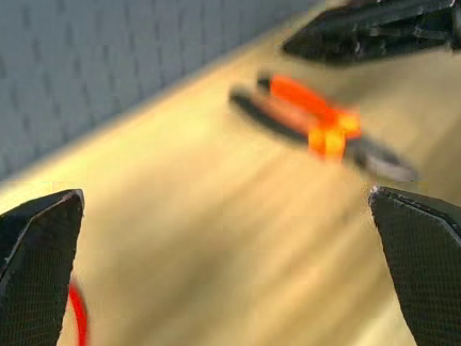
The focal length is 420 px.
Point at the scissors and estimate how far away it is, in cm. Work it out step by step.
Pixel: (293, 111)
Edges: (256, 90), (415, 180)
Apparent span = sqrt((415 - 256)^2 + (180 - 90)^2) = 183 px
Actual span: about 14.9 cm
Depth = focal length * actual span / apparent span = 420 * 14.9 / 183 = 34.2 cm
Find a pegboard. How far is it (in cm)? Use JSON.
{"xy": [10, 28], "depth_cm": 26.4}
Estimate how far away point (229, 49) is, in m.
0.419
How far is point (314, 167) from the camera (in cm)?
31.4
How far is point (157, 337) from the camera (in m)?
0.235
